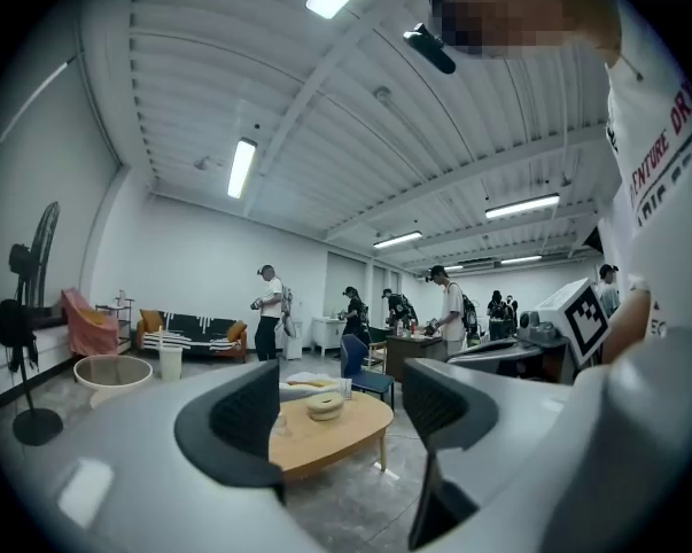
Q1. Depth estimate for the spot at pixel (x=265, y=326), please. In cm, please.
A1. 225.8 centimeters

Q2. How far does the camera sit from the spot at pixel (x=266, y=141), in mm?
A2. 1692 millimeters

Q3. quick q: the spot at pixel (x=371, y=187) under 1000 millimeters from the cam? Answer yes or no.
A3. no

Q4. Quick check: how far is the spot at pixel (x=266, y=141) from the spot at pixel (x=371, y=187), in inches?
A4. 63.1 inches

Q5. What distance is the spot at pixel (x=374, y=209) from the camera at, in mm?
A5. 3010 millimeters

